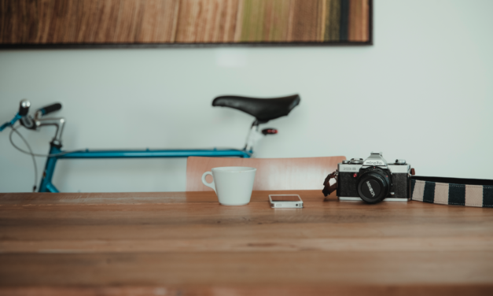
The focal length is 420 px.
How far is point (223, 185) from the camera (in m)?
0.73
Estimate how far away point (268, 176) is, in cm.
108.4
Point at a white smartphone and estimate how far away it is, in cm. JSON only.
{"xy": [285, 201], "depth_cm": 71.2}
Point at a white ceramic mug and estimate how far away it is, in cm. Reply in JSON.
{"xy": [232, 184], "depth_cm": 72.4}
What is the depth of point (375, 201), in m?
0.74
